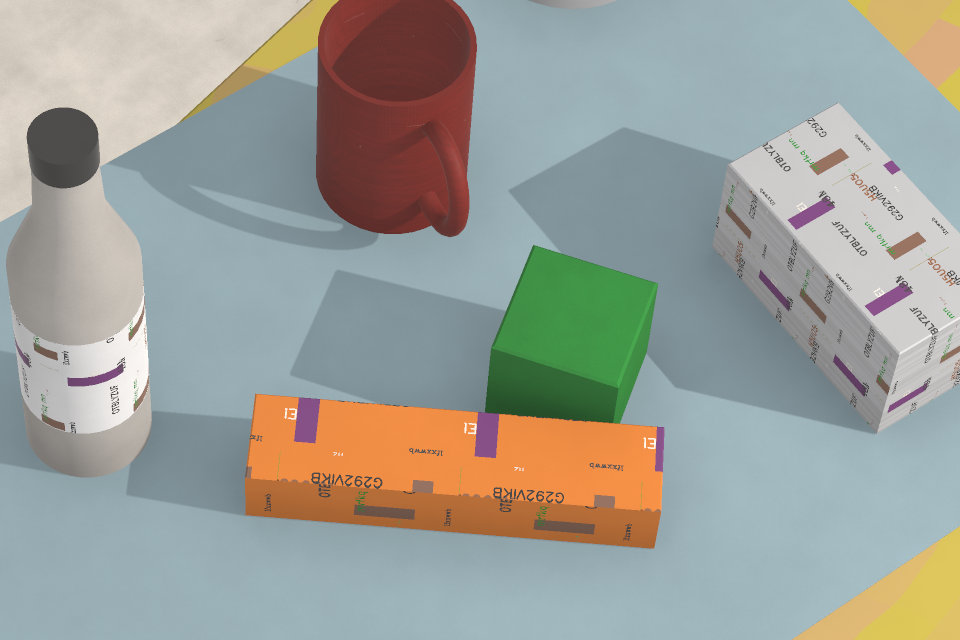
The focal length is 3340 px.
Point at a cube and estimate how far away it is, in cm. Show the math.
Location: (570, 340)
Opposite edges: (548, 417), (595, 264)
Size in pixels = sqrt((595 - 548)**2 + (417 - 264)**2) = 160 px
True size ~ 7.6 cm
Distance from the camera = focal length * true size / size in pixels = 3340 * 7.6 / 160 = 158.7 cm
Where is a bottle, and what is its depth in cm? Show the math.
Location: (78, 308)
Opposite edges: (10, 297), (143, 287)
Size in pixels = sqrt((143 - 10)**2 + (297 - 287)**2) = 133 px
True size ~ 5.8 cm
Distance from the camera = focal length * true size / size in pixels = 3340 * 5.8 / 133 = 145.7 cm
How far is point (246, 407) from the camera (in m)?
1.608
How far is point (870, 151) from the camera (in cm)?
162.1
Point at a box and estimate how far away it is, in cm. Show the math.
Location: (454, 471)
Opposite edges: (248, 454), (661, 488)
Size in pixels = sqrt((661 - 248)**2 + (488 - 454)**2) = 414 px
True size ~ 19.3 cm
Distance from the camera = focal length * true size / size in pixels = 3340 * 19.3 / 414 = 155.7 cm
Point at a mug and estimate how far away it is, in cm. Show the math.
Location: (389, 141)
Opposite edges: (317, 114), (470, 119)
Size in pixels = sqrt((470 - 317)**2 + (119 - 114)**2) = 153 px
True size ~ 7.4 cm
Distance from the camera = focal length * true size / size in pixels = 3340 * 7.4 / 153 = 161.5 cm
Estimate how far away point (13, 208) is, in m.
2.422
